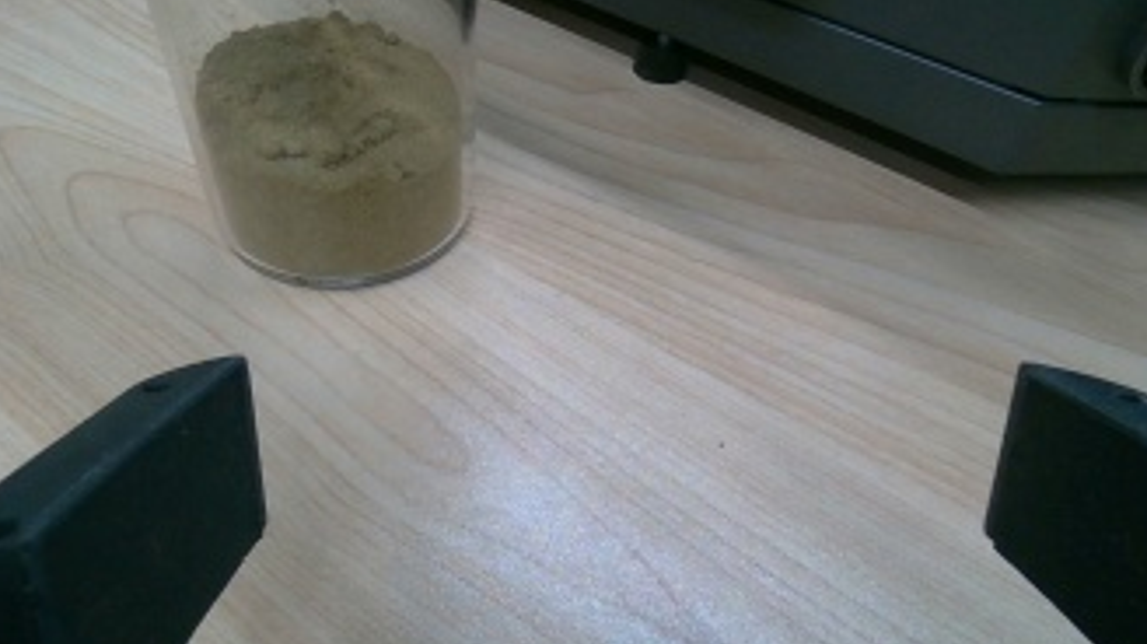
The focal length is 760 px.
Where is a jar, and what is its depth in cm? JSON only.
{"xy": [312, 1], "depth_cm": 10.2}
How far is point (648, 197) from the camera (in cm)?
15.9
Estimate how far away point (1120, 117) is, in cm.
15.0
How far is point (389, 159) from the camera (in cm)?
12.2
